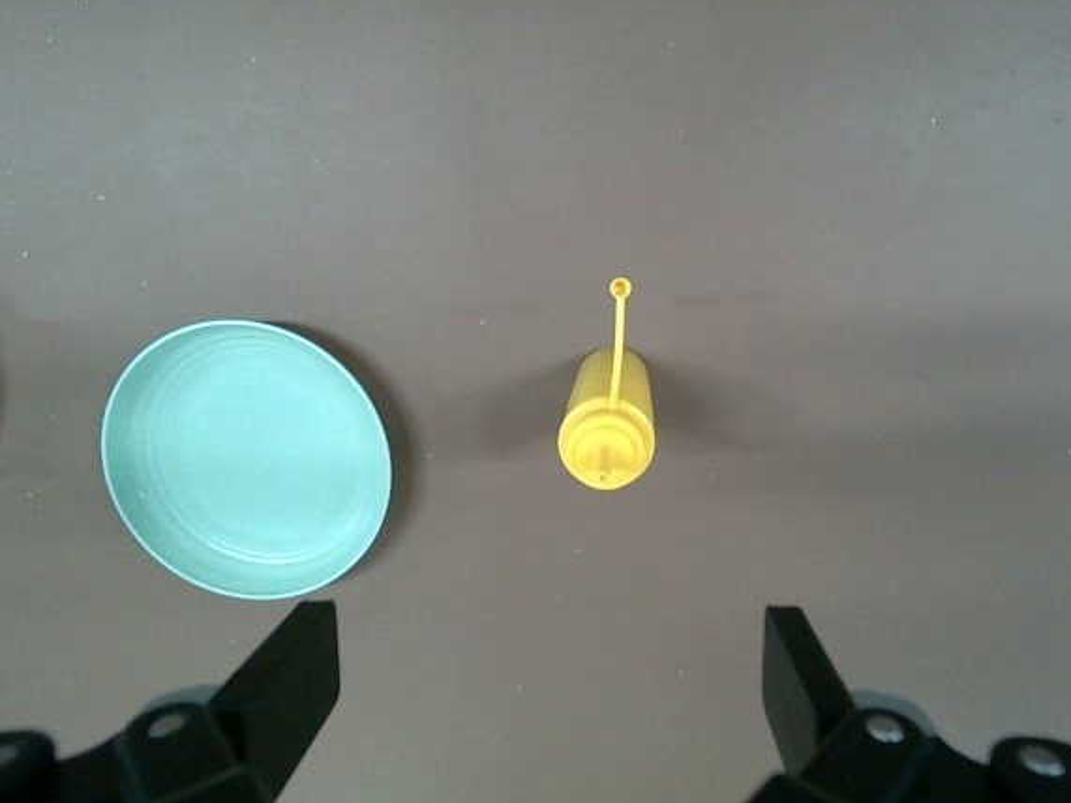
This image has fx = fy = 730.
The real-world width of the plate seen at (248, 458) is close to 7.8 inches.
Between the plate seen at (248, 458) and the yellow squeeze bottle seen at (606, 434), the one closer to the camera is the yellow squeeze bottle.
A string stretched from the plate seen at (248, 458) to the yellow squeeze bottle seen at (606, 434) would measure 11.9 inches.
